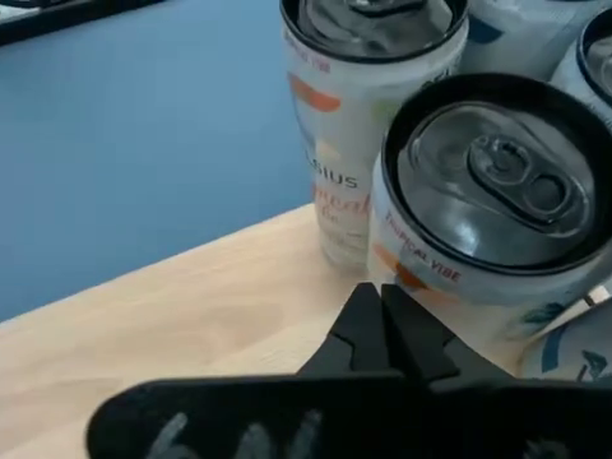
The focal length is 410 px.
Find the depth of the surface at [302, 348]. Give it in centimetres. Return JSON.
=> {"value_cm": 22.5}
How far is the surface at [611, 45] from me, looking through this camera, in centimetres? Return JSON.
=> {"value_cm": 10.4}
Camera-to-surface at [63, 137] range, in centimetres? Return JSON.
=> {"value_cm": 38.6}
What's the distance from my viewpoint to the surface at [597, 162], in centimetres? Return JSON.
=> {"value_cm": 9.2}
